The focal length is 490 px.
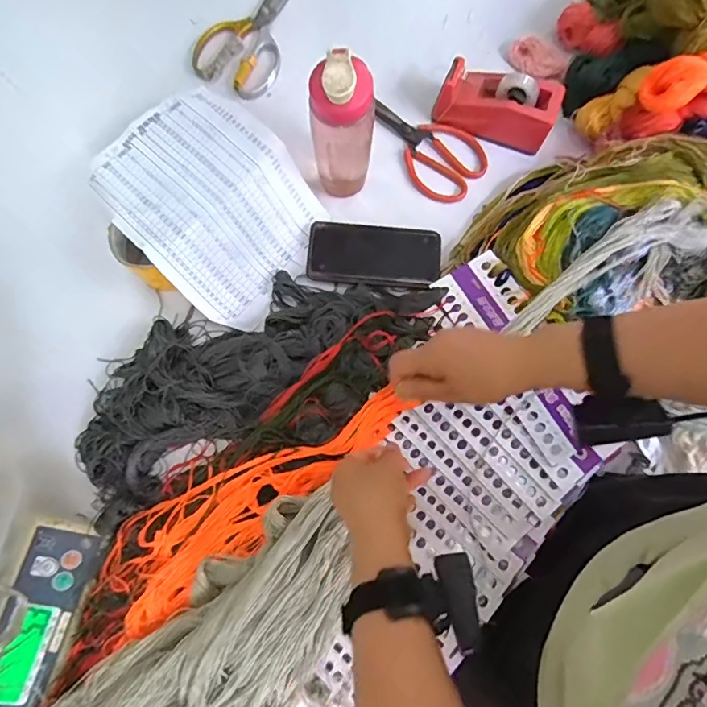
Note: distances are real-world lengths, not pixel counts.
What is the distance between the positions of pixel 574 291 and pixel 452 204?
0.672 ft

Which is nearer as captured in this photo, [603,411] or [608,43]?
[603,411]

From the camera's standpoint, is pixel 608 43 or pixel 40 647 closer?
pixel 40 647

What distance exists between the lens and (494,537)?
51.1 centimetres

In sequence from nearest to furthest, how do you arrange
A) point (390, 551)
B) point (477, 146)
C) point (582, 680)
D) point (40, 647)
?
point (582, 680) → point (390, 551) → point (40, 647) → point (477, 146)

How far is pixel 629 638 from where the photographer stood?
251mm

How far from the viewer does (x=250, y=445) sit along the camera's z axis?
55.8 cm

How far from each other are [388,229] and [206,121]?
0.841 feet

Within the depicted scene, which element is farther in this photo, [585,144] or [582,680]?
[585,144]

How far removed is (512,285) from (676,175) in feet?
0.752

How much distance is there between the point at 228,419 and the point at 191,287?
0.527 feet

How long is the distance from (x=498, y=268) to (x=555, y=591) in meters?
0.349

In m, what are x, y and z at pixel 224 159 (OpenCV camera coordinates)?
(-0.152, -0.228, 0.576)

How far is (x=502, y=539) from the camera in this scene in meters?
0.509

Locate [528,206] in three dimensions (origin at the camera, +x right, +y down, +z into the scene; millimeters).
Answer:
(218, -183, 609)

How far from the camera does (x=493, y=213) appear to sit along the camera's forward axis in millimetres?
638

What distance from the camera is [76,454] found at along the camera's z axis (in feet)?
1.898

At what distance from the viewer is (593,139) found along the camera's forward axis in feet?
2.148

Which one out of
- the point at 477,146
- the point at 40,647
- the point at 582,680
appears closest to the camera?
the point at 582,680

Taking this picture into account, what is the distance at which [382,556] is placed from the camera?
0.383 meters

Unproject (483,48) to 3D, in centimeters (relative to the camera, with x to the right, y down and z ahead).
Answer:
(19.3, -45.2, 72.6)

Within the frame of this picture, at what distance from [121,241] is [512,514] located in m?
0.529

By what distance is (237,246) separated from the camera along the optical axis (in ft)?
1.955
